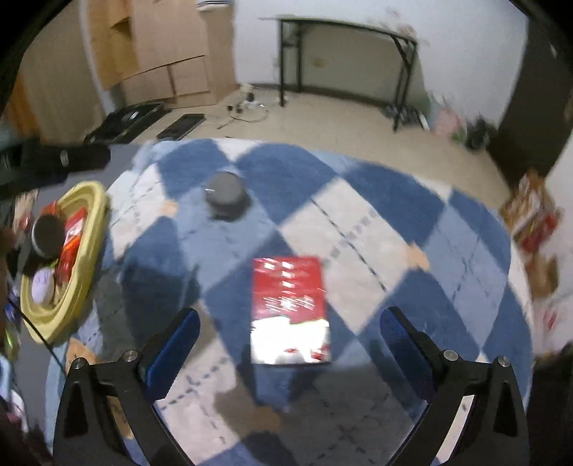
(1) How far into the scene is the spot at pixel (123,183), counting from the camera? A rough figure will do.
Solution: Depth: 0.28 meters.
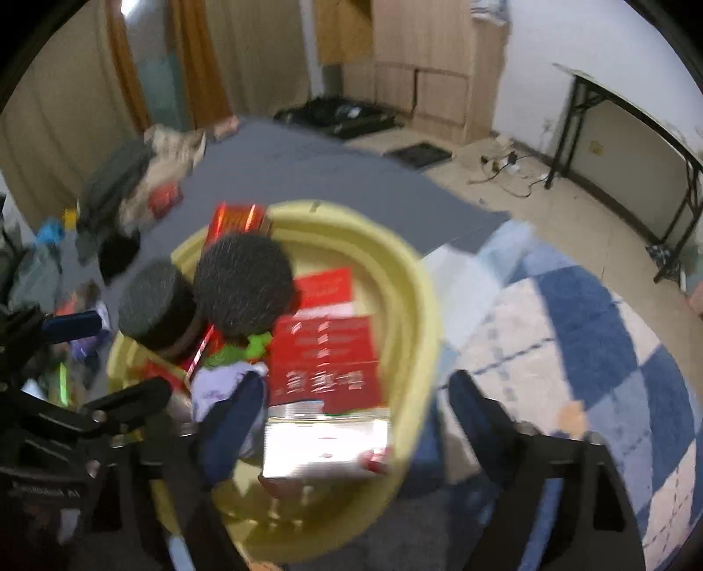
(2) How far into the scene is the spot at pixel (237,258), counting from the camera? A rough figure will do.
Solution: Depth: 0.15 meters.
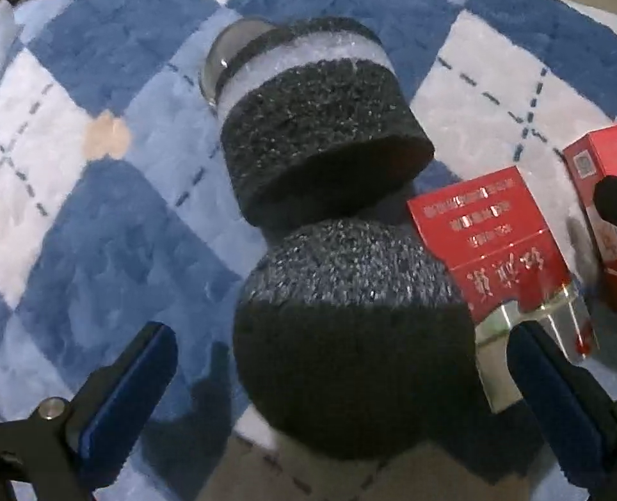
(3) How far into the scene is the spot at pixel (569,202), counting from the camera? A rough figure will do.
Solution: Depth: 0.16 meters.
